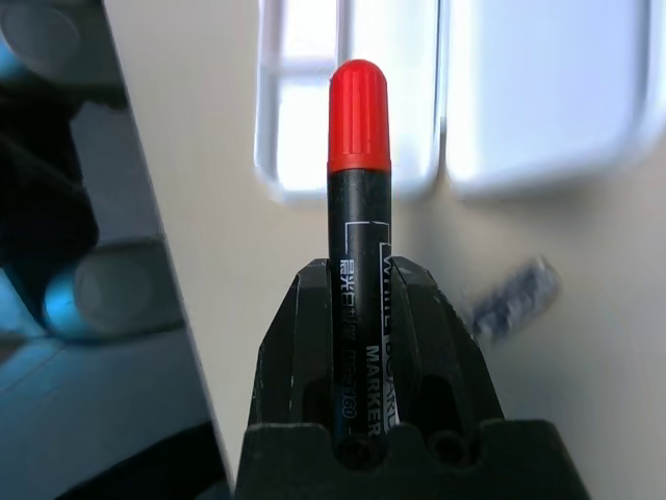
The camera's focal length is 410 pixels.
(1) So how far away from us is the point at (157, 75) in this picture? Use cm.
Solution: 22.2 cm
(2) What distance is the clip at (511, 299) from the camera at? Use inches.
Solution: 7.4 in
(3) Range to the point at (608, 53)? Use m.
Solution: 0.122 m
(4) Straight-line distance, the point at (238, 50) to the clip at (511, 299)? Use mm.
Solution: 185 mm
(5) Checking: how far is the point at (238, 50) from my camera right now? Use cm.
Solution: 21.6 cm
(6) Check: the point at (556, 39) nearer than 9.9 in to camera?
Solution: Yes
